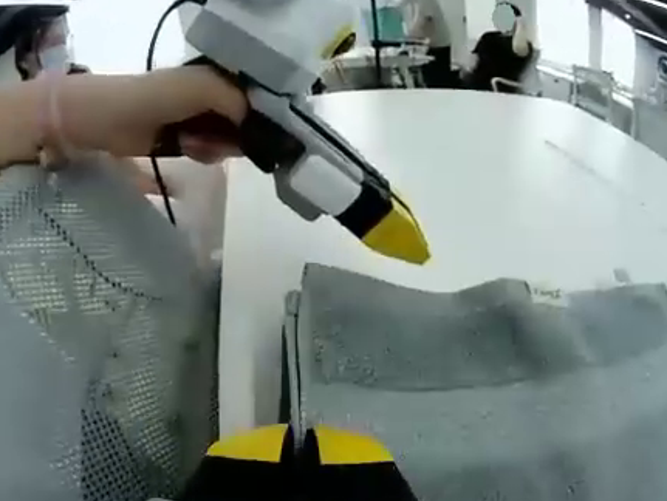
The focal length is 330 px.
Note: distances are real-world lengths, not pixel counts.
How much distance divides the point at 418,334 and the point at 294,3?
185 millimetres

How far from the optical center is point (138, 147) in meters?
0.16

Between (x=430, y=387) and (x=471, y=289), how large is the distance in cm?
7.9

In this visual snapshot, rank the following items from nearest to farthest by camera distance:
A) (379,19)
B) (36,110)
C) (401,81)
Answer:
(36,110) < (379,19) < (401,81)

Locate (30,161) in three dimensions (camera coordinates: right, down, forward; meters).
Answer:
(-0.176, -0.058, 0.126)

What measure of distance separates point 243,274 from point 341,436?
0.598 feet

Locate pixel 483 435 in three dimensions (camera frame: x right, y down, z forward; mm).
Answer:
(75, 86, 126)

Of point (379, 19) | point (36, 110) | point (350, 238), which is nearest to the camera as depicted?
point (36, 110)

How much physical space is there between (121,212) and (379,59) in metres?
2.18

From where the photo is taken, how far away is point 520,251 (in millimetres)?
260

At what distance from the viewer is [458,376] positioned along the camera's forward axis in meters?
0.16

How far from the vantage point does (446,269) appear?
0.25 metres

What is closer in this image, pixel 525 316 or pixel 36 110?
pixel 36 110

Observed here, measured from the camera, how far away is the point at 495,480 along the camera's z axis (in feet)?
0.35

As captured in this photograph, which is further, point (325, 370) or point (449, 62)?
point (449, 62)

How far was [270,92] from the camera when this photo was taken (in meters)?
0.14

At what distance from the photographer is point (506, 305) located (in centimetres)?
18.5

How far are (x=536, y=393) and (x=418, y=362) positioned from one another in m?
0.07

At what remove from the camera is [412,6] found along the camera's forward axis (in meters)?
1.89

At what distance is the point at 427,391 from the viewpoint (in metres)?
0.15

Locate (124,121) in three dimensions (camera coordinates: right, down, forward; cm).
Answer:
(-10.9, -7.2, 13.9)

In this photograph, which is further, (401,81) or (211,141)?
(401,81)

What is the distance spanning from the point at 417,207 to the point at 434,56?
252.4cm
